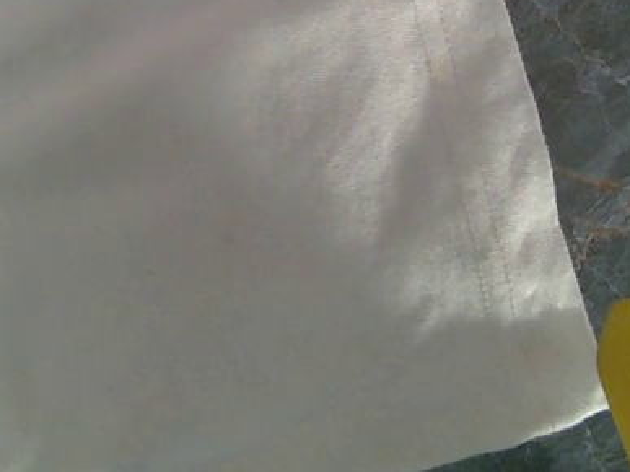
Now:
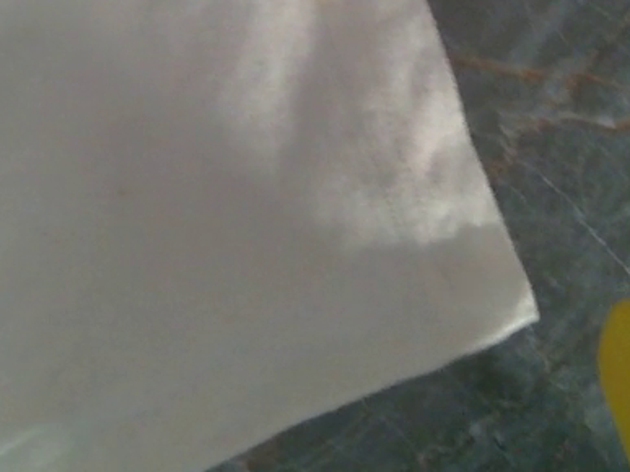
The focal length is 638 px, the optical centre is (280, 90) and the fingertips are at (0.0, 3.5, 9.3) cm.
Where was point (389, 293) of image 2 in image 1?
[470, 367]
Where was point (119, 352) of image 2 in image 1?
[205, 398]
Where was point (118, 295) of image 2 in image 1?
[210, 342]
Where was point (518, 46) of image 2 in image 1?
[595, 157]
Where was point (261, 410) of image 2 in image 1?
out of view
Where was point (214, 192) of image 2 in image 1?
[315, 250]
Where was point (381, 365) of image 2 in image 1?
[455, 439]
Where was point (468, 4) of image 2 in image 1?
[550, 114]
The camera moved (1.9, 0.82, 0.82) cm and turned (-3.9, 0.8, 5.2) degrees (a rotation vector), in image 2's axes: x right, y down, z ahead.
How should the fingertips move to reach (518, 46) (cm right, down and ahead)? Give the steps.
Same point in image 1: (595, 157)
Lens distortion: small
Without the rotation = (595, 157) rotated by (3.9, -0.8, -5.2) degrees = (586, 85)
Parallax in x = 586 - 518 = 68 px
Pixels from centre = 586 - 280 = 306 px
Depth = (focal length * move right - pixels from centre * move ahead) / parallax = (638 * 1.9 - 306 * 0.82) / 68 = (1212.2 - 250.92) / 68 = 961.28 / 68 = 14.1 cm
Right of the camera = (x - centre x) * depth / focal length = (518 - 280) * 14.1 / 638 = 5.3 cm
Down from the camera = (y - centre y) * depth / focal length = (46 - 90) * 14.1 / 638 = -1.0 cm
From the fingertips = (right, down, depth) - fingertips = (5.3, -1.0, 14.1) - (0.0, 3.5, 9.3) = (5.3, -4.5, 4.8) cm
Between the fingers? no
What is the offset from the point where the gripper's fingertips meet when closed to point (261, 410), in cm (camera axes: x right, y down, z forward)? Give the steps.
Same point in image 1: out of view, so can't triangulate
Depth by eye: about 14.7 cm
Right of the camera = (x - centre x) * depth / focal length = (261 - 280) * 14.7 / 638 = -0.4 cm
Down from the camera = (y - centre y) * depth / focal length = (410 - 90) * 14.7 / 638 = 7.4 cm
From the fingertips = (right, down, depth) - fingertips = (-0.4, 7.4, 14.7) - (0.0, 3.5, 9.3) = (-0.4, 3.9, 5.4) cm
Between the fingers? no
